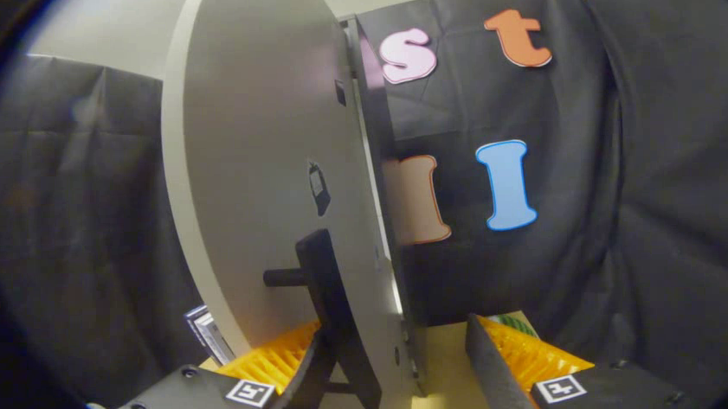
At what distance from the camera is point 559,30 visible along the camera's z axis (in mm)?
552

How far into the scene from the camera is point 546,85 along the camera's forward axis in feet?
2.101

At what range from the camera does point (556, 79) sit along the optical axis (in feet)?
2.029

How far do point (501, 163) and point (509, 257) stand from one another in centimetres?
33.4

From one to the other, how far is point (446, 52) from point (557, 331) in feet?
3.865

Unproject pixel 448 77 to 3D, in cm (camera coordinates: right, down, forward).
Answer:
(23.9, -44.0, 74.2)

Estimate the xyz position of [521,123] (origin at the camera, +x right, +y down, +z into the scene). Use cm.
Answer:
(44.5, -27.6, 69.7)

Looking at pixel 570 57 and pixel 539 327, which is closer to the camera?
pixel 570 57

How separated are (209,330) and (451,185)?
2.870 ft

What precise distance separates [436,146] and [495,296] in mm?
590

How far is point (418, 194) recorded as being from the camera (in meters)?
0.827

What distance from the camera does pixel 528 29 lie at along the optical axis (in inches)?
23.89

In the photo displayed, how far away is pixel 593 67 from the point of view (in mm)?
536

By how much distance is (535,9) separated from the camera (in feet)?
1.873

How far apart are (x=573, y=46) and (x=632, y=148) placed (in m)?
0.403

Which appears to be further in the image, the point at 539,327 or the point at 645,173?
the point at 539,327

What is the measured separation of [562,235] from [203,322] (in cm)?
111.2

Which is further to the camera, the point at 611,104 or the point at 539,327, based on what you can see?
the point at 539,327

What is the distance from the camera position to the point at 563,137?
651 millimetres

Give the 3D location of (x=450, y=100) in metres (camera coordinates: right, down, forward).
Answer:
(0.244, -0.353, 0.755)

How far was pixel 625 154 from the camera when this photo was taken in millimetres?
559
